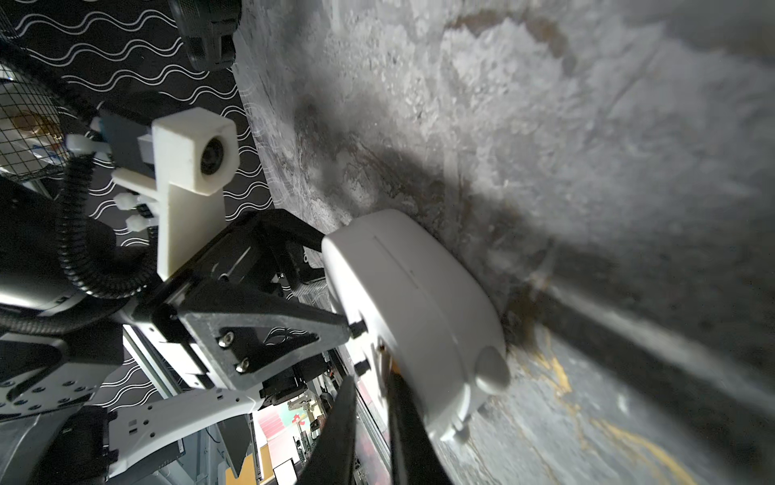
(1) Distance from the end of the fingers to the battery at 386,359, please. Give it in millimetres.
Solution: 11 millimetres
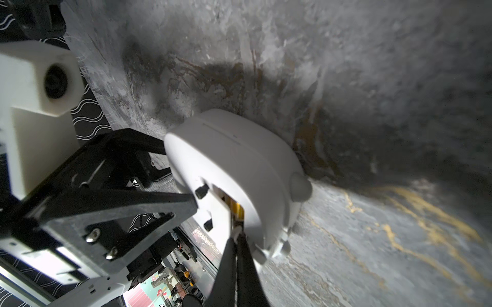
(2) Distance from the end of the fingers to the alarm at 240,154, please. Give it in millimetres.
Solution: 51 millimetres
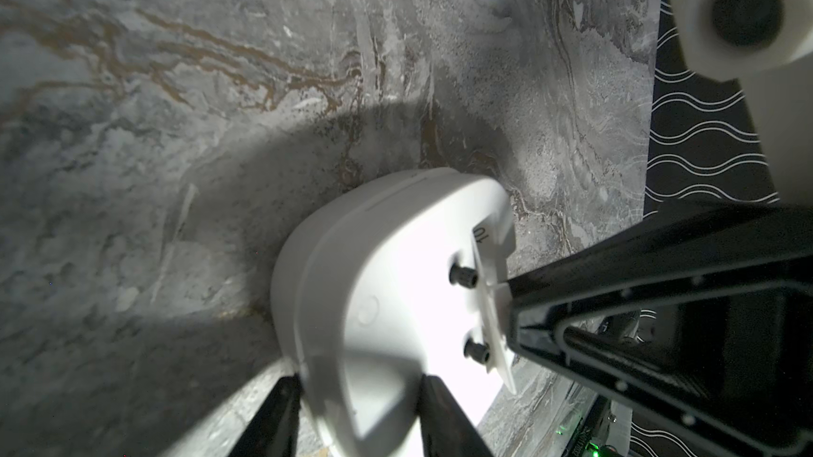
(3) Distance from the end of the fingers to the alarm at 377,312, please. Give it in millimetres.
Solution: 34 millimetres
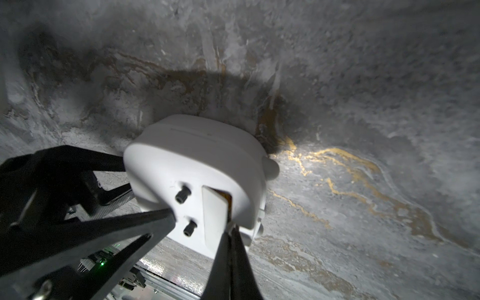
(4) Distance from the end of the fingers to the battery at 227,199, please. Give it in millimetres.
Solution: 27 millimetres
